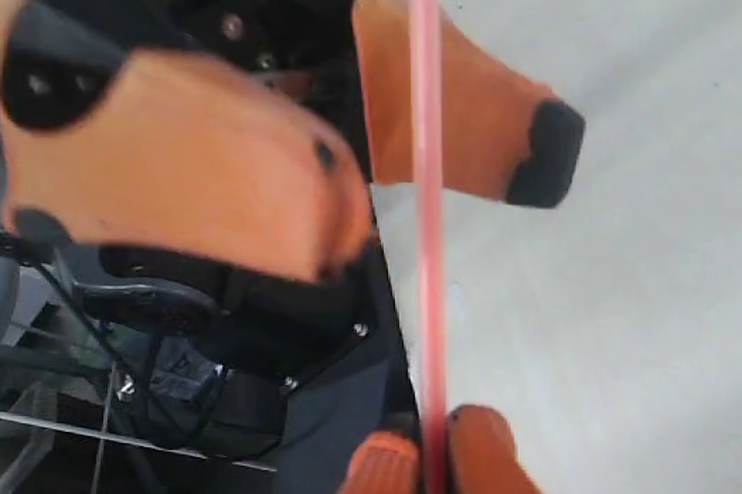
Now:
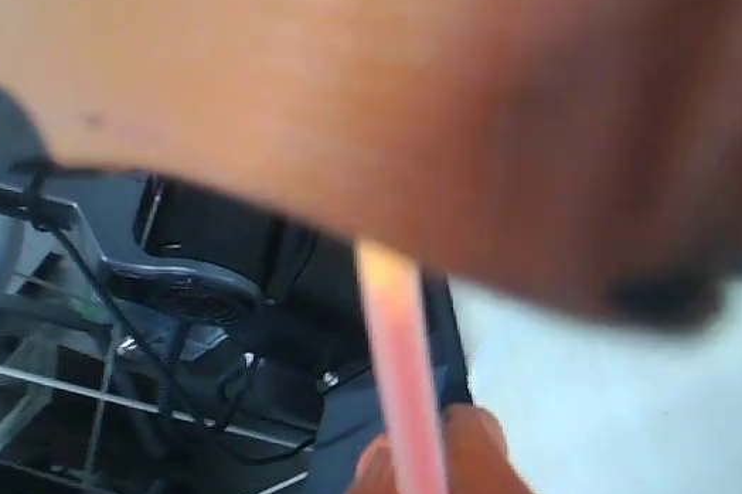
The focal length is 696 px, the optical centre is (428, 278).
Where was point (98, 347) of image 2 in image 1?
[97, 393]
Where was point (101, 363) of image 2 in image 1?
[100, 407]
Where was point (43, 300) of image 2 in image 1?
[42, 350]
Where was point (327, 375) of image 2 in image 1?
[288, 380]
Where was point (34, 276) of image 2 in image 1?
[32, 326]
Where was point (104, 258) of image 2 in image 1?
[75, 283]
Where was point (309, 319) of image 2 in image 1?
[264, 328]
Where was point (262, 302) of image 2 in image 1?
[218, 312]
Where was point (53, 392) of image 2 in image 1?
[53, 437]
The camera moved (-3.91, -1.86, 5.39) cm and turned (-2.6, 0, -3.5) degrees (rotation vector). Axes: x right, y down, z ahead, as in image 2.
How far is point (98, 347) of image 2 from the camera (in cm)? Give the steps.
Match in image 1: (97, 393)
Lens distortion: small
With the camera's turn undone = (97, 393) rotated by (2.6, 0, 3.5) degrees = (94, 341)
Shift in y = 341 - 347 = -6 px, too small to triangulate
Depth by eye: about 233.2 cm
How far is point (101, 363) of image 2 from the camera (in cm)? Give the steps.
Match in image 1: (100, 407)
Lens distortion: small
With the camera's turn undone = (100, 407) rotated by (2.6, 0, 3.5) degrees = (96, 355)
Shift in y = 355 - 363 = -8 px, too small to triangulate
Depth by eye: about 226.5 cm
